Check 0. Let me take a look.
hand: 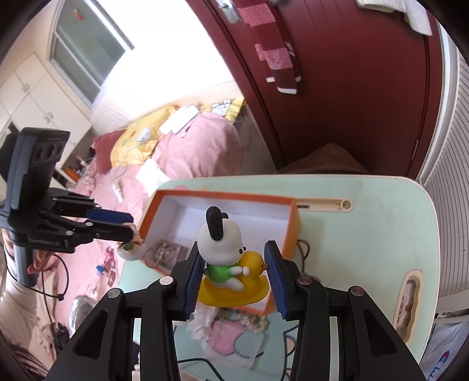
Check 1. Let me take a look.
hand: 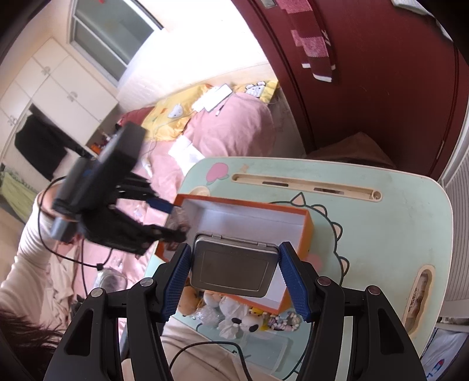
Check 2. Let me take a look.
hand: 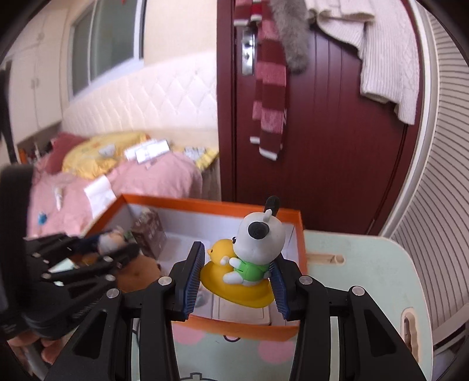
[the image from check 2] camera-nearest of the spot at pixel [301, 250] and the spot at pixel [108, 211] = spot at pixel [301, 250]
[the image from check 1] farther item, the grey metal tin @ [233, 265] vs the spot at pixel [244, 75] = spot at pixel [244, 75]
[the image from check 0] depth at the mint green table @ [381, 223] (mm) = 180
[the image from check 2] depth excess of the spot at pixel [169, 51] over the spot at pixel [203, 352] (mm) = 426
